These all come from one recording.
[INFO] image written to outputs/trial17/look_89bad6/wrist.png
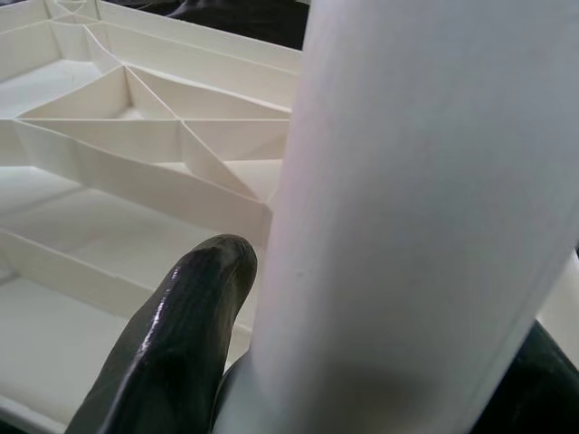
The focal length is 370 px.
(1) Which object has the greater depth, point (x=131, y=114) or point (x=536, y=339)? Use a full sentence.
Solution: Checking point (x=131, y=114) against point (x=536, y=339), the farther from the camera turns out to be point (x=131, y=114).
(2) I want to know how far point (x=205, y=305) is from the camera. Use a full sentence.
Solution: From the look of it, point (x=205, y=305) is 6.3 centimeters from the camera.
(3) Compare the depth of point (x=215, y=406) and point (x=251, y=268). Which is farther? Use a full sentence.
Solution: Measured from the camera, the farther of point (x=215, y=406) and point (x=251, y=268) is point (x=251, y=268).
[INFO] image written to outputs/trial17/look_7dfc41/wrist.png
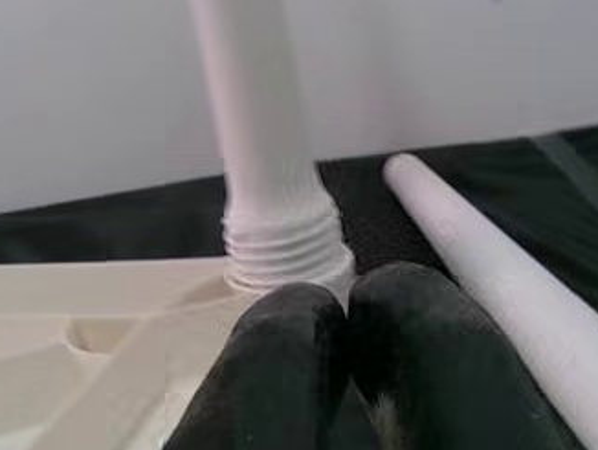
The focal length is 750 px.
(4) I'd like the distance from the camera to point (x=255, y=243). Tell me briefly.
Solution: In camera coordinates, point (x=255, y=243) has a depth of 28.5 centimeters.
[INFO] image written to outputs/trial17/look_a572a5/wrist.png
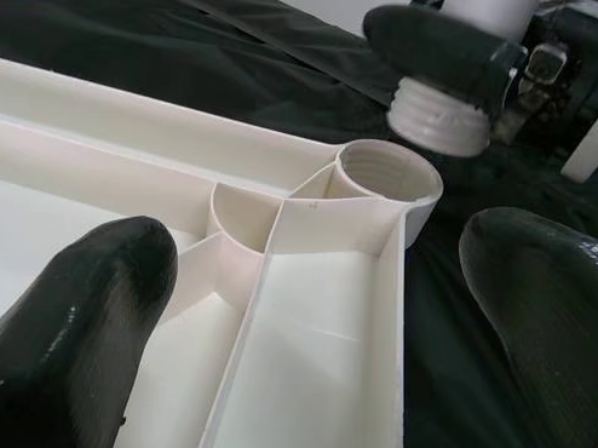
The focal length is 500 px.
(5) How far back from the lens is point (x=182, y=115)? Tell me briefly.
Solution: The camera is separated from point (x=182, y=115) by 20.0 centimeters.
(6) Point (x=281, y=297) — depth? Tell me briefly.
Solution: The camera is separated from point (x=281, y=297) by 18.4 centimeters.
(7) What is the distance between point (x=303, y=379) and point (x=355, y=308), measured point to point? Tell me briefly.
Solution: The 3D distance between point (x=303, y=379) and point (x=355, y=308) comes to 3.5 centimeters.
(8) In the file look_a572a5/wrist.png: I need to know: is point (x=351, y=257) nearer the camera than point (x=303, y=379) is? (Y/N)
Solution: N
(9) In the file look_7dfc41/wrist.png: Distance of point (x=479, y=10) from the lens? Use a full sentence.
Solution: The estimated depth of point (x=479, y=10) from the camera is 57.9 centimeters.
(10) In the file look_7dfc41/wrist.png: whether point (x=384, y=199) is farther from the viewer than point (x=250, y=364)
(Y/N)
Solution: Y
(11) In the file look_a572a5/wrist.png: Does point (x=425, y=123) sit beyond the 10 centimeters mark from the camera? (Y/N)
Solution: Y
